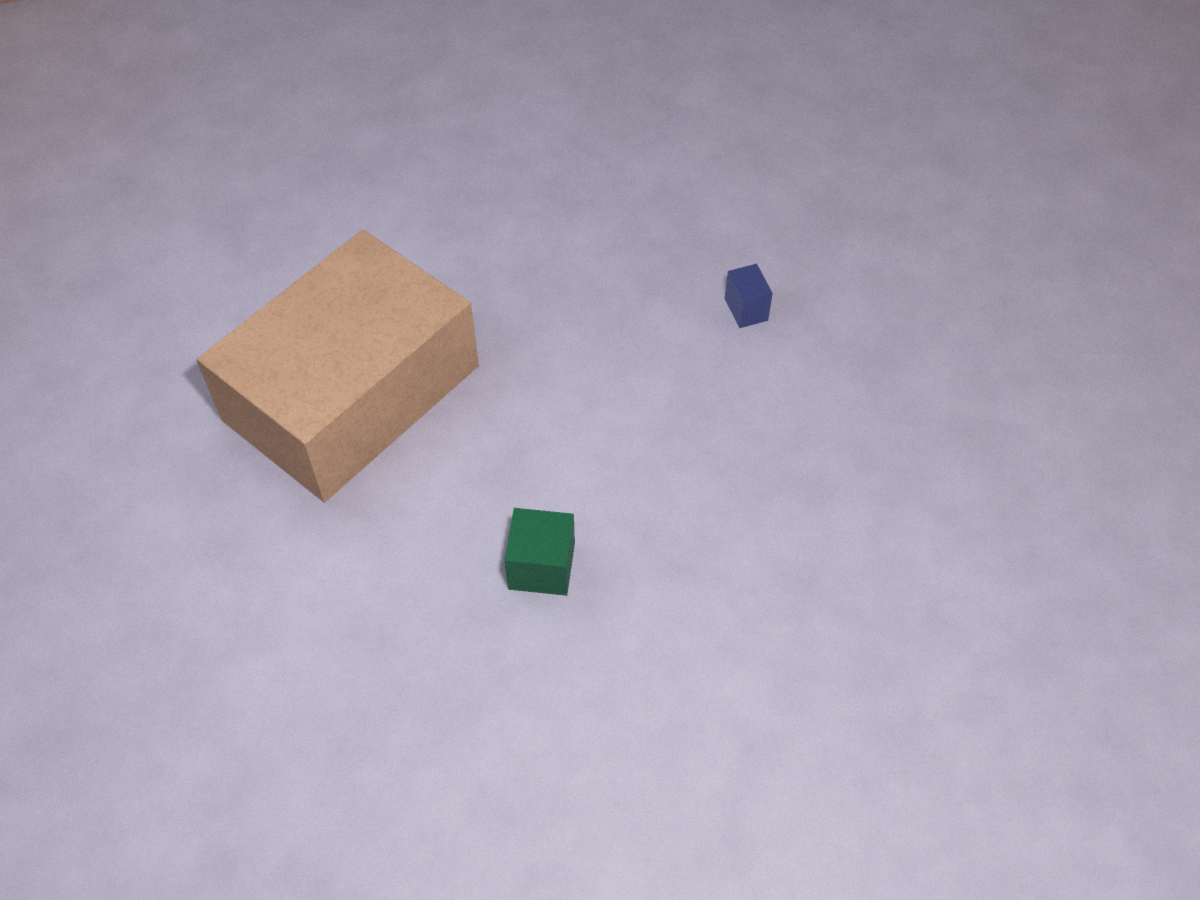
Looking from the camera, how much further away is the block located at [748, 295] than the cube located at [540, 551]? A rough figure will do.
Answer: 17 centimetres
So how far is the cube located at [540, 551] from the surface at [588, 422]? A rough figure will do.
Answer: 18 centimetres
Tell me if the box located at [341, 363] is beyond 300 centimetres from the camera.
Answer: No
Let me know the depth of the surface at [259, 427]. A rough figure will do.
Answer: 114 centimetres
Please report the distance between the lens and the surface at [296, 362]. A rough figure will do.
Answer: 113 centimetres
From the camera, how far is the surface at [1090, 627]? A rough figure will do.
Answer: 109 centimetres
